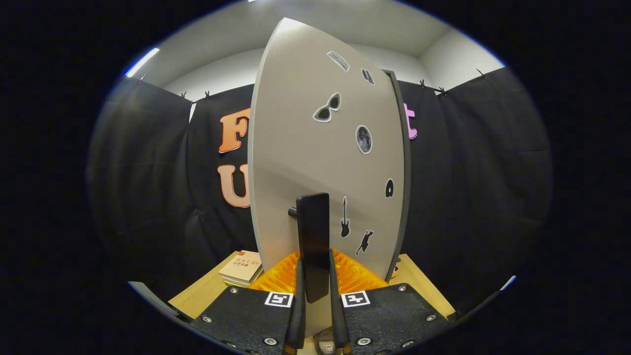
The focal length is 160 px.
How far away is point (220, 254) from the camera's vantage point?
876 millimetres

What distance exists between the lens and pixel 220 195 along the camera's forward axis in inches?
34.98

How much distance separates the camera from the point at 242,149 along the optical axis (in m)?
0.863

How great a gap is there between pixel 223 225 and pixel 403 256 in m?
1.176

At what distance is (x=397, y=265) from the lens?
0.730m

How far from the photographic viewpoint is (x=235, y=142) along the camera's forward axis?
86.5 cm

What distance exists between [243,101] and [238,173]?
553 millimetres

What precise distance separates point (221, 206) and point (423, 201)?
1241 mm

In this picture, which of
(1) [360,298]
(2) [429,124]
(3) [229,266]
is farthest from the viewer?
(2) [429,124]

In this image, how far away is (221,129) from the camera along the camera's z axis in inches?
34.21

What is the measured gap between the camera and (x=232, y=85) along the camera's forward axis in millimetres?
864

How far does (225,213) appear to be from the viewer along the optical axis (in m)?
0.894

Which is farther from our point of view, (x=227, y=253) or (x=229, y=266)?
(x=227, y=253)

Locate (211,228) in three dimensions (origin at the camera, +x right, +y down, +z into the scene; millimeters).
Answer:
(-730, 345, 876)

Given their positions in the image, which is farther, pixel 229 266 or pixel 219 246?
pixel 219 246

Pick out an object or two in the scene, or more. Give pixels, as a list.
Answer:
- black door handle (313,236)
- shoe cabinet door (305,148)

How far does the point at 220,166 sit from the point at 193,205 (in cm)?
38.0

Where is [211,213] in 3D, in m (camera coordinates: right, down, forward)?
(-0.723, 0.223, 0.886)
